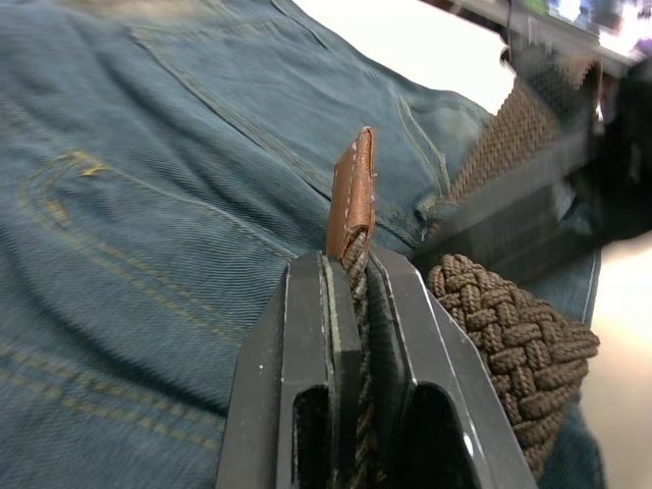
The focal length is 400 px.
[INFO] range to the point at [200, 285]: 133 mm.
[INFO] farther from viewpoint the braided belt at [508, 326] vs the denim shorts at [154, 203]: The denim shorts.
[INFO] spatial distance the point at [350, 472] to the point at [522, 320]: 47 mm.
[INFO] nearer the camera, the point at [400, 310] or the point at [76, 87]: The point at [400, 310].
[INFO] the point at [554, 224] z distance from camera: 107 mm.
